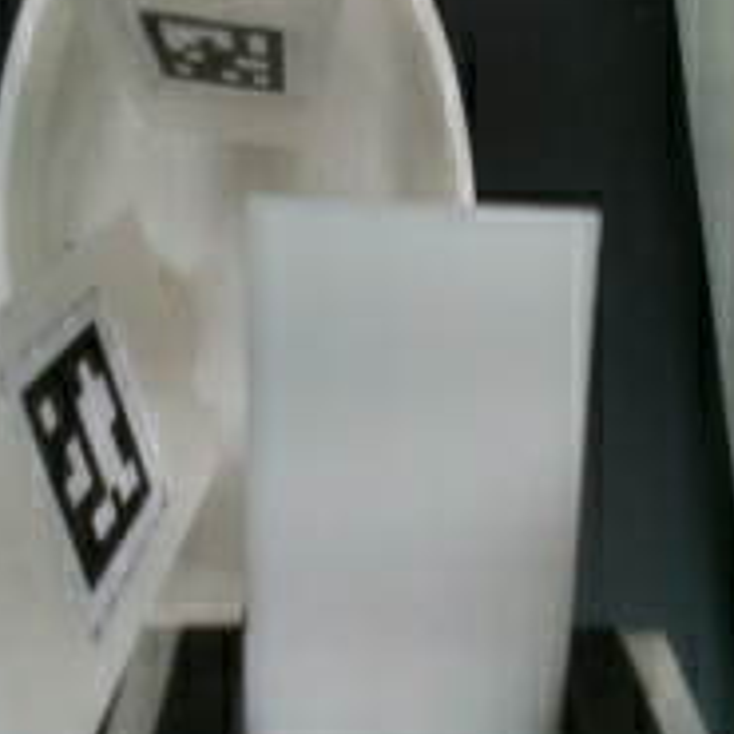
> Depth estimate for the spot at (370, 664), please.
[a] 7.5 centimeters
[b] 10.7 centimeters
[a] 7.5 centimeters
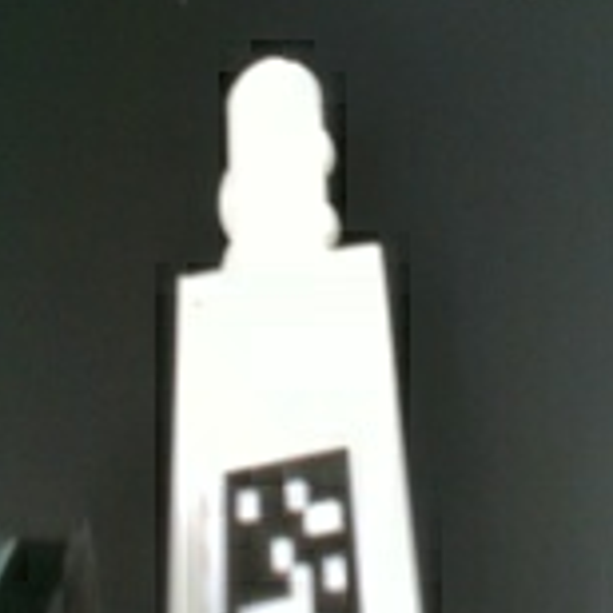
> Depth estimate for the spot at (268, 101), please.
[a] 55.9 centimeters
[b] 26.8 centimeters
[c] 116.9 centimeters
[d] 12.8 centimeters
[d] 12.8 centimeters
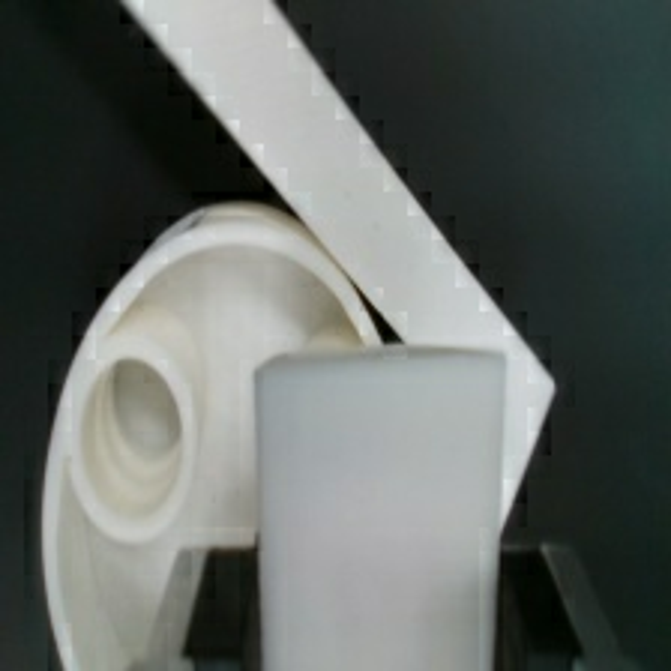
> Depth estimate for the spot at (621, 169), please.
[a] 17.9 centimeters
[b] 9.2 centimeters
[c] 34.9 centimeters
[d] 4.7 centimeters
[a] 17.9 centimeters
